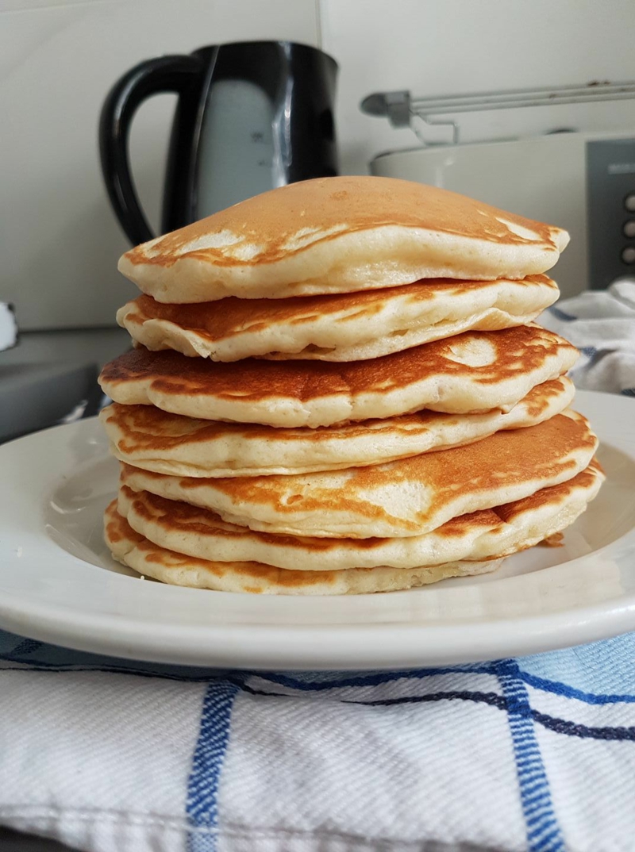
(1) i need the depth for the black electric kettle
Tell me briefly.
Solution: Approximately 963 mm.
(2) At what distance from the camera does the kettle handle appear? Tell me briefly.
Solution: It's about 909 mm away.
